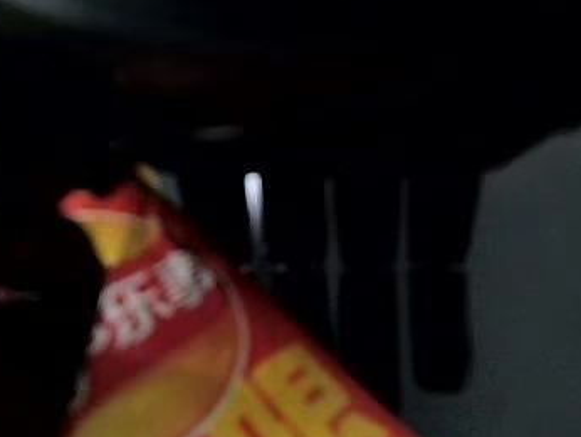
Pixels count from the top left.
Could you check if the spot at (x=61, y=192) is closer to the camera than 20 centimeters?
Yes.
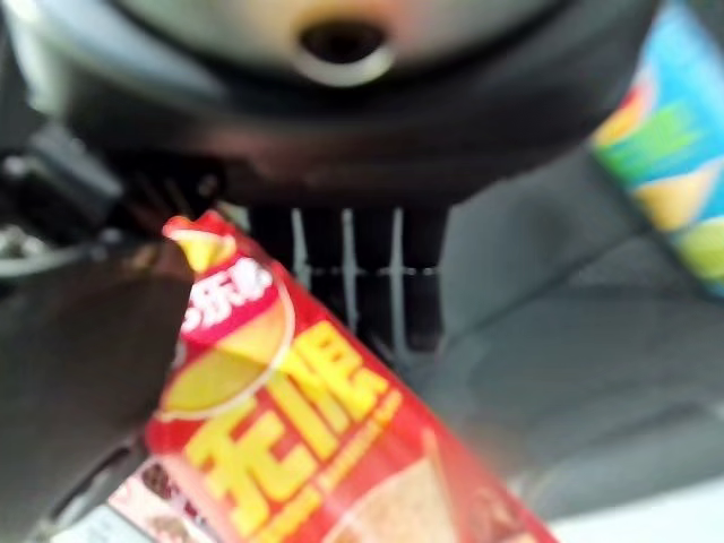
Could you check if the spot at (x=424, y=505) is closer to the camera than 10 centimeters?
Yes.
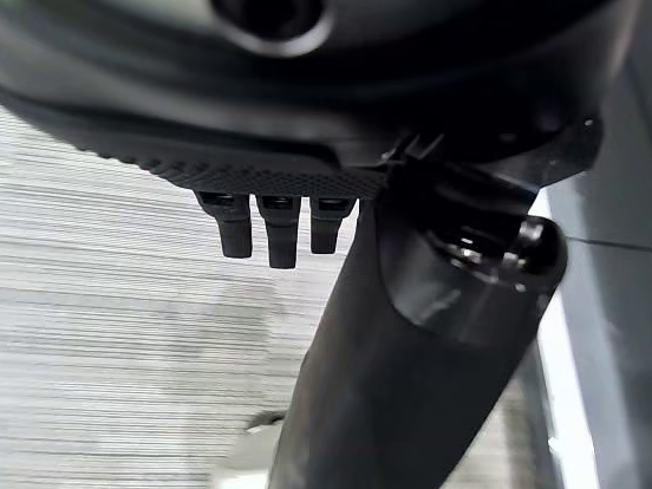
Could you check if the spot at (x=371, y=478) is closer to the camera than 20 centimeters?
Yes.
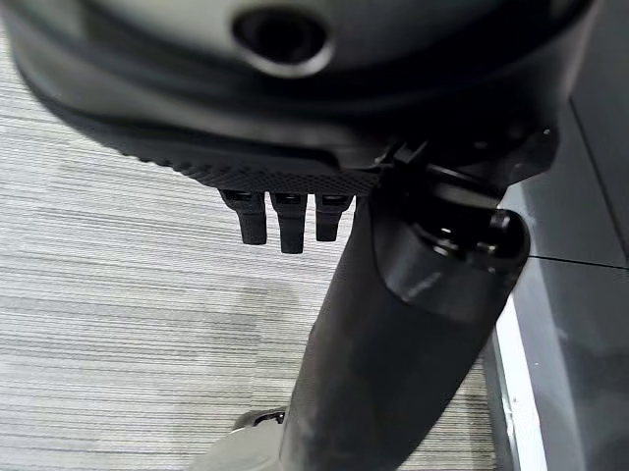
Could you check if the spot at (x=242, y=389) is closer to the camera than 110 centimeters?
Yes.
